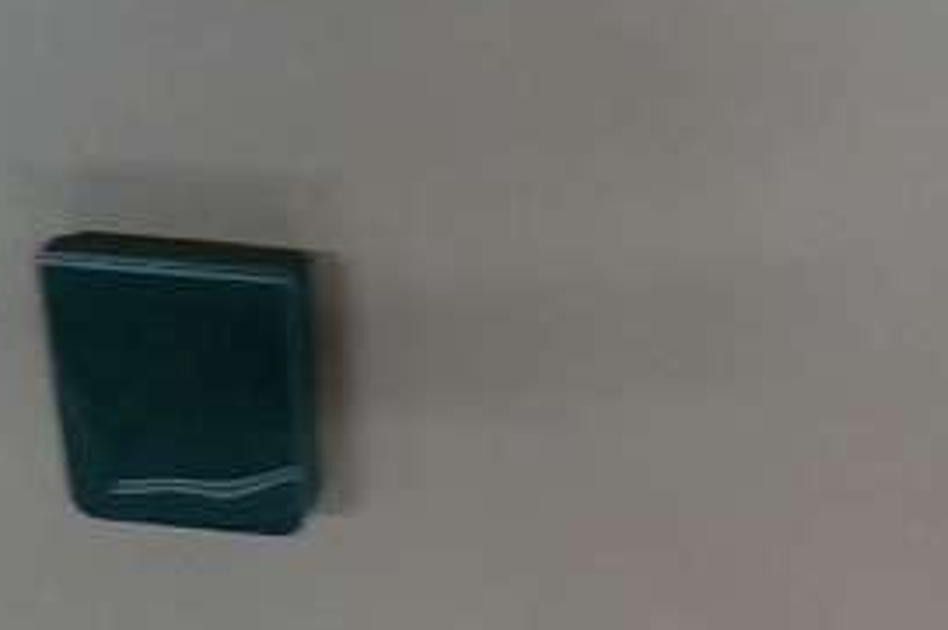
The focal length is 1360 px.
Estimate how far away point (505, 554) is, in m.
0.404
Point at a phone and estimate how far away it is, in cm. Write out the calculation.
Pixel: (187, 379)
Edges: (54, 385), (316, 385)
Span in the image = 316 − 54 = 262 px
Physical span ≈ 7.2 cm
Depth = focal length × physical span / span in the image = 1360 × 7.2 / 262 = 37.4 cm
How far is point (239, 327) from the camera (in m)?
0.356
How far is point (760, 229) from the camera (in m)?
0.354
